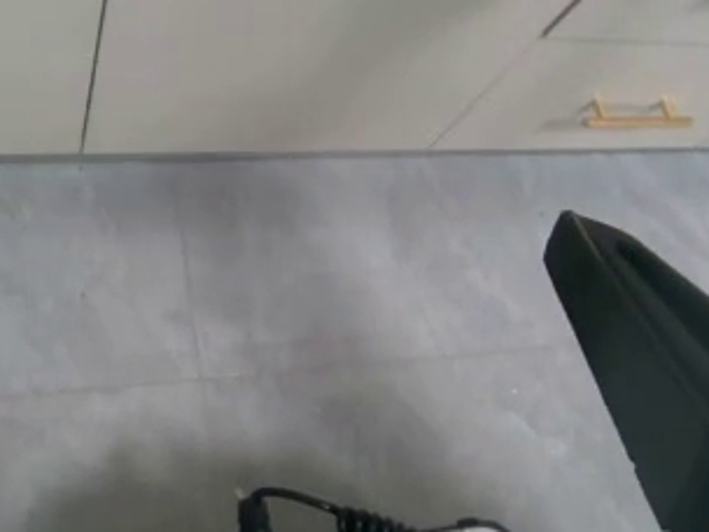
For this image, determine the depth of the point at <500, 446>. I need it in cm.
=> Estimated at 92.7 cm.
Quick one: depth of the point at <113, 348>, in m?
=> Maybe 0.782 m.
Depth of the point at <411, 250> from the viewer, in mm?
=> Maybe 983 mm.
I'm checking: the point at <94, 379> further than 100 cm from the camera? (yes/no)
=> no
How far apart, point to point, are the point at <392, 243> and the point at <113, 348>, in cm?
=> It comes to 37.9 cm.
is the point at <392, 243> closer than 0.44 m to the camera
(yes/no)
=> no
